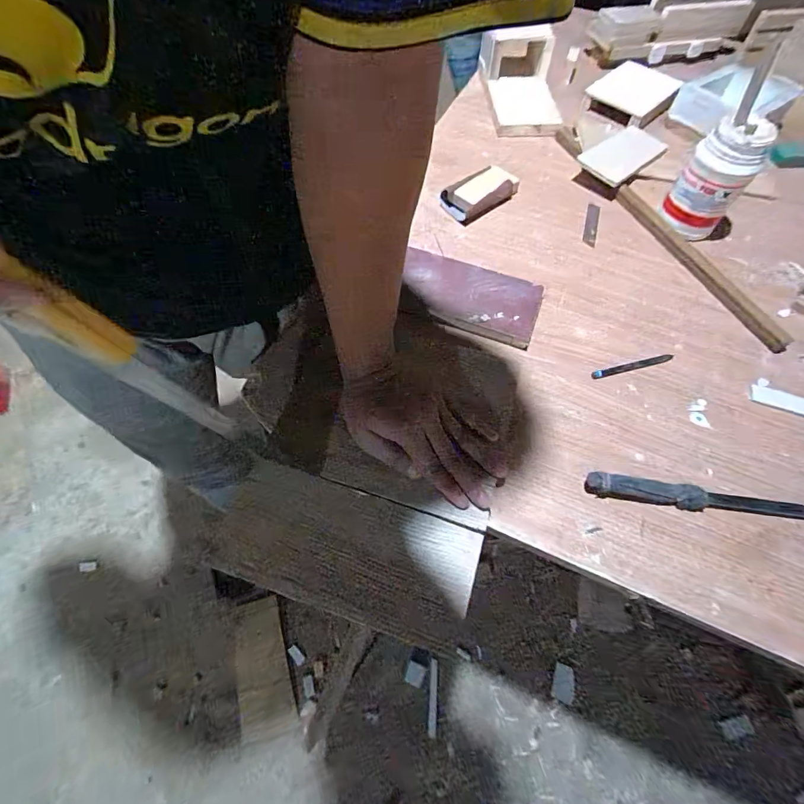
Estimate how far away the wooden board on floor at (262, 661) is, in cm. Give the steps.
Edges: (254, 601), (269, 740)
Physical size ≈ 32.3 cm
Size in the image = sqrt((269 - 254)^2 + (740 - 601)^2) = 140 px
Focal length ≈ 420 px
Distance from the camera = focal length * physical size / size in the image = 420 * 32.3 / 140 = 96.9 cm
